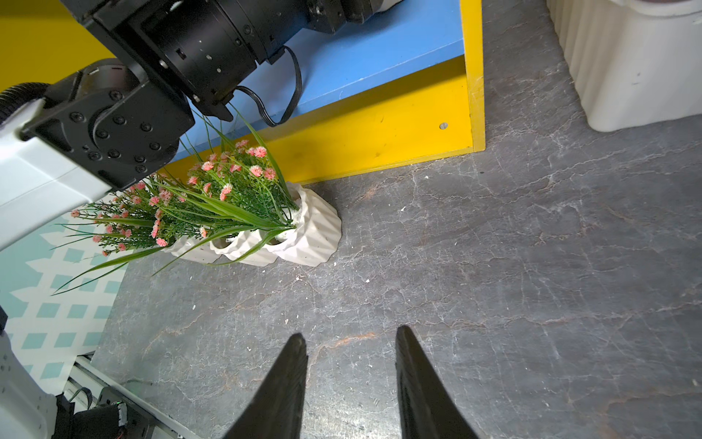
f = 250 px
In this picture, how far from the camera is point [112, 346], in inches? 21.3in
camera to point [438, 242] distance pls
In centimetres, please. 27.7cm
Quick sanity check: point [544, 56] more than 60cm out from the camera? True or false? false
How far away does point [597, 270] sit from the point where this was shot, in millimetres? 207mm
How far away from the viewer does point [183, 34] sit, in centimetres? 16.2cm
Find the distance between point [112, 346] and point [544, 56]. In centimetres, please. 90.7cm
